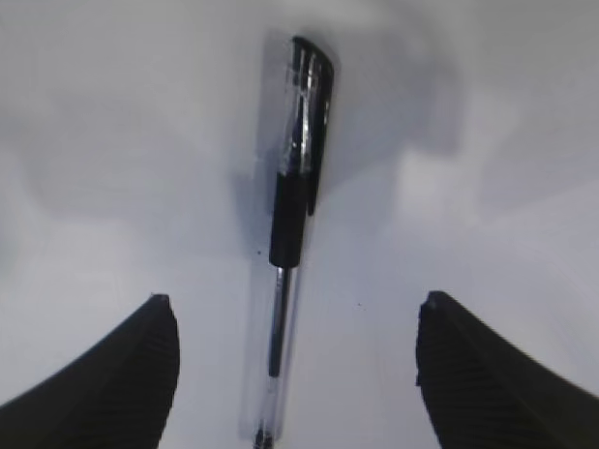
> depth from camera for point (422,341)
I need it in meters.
Measured from the camera, point (422,341) is 0.116 meters away.
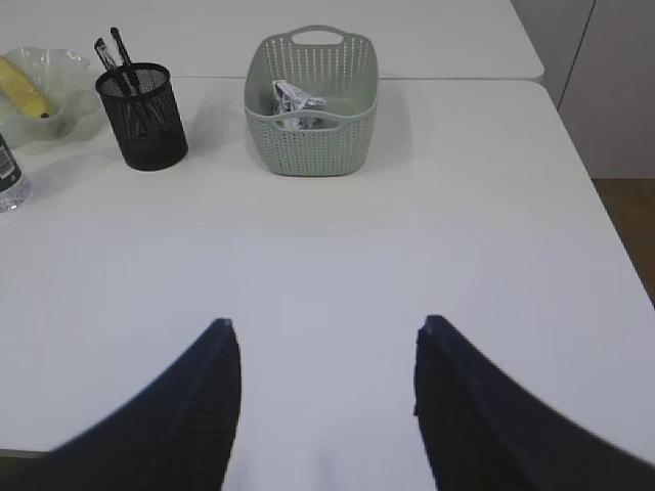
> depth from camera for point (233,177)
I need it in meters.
Measured from the camera, point (233,177) is 0.608 meters away.
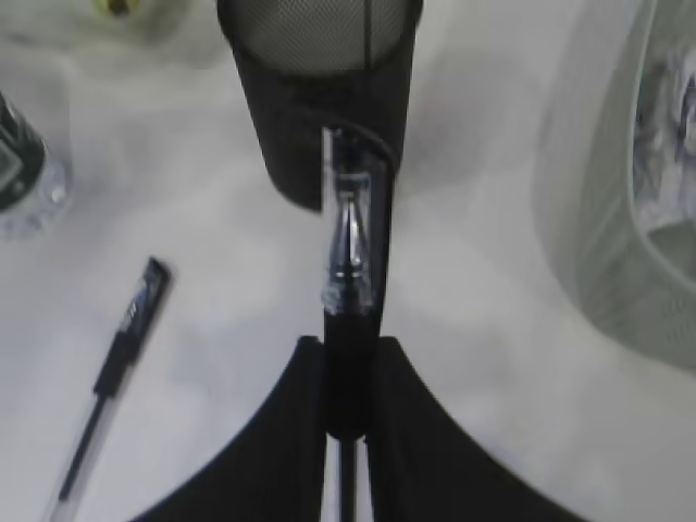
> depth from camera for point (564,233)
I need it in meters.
Measured from the camera, point (564,233) is 0.279 meters away.
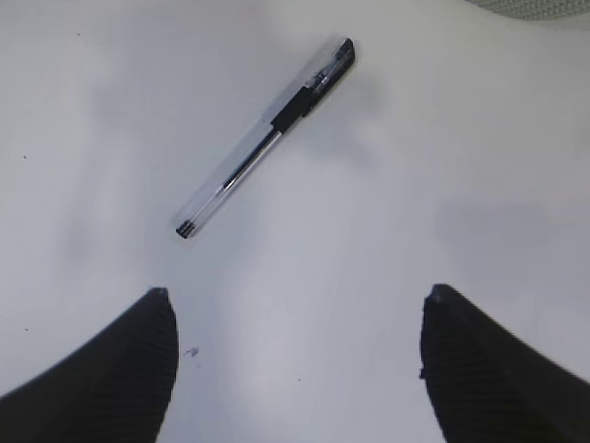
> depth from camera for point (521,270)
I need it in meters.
Measured from the camera, point (521,270) is 0.299 meters away.
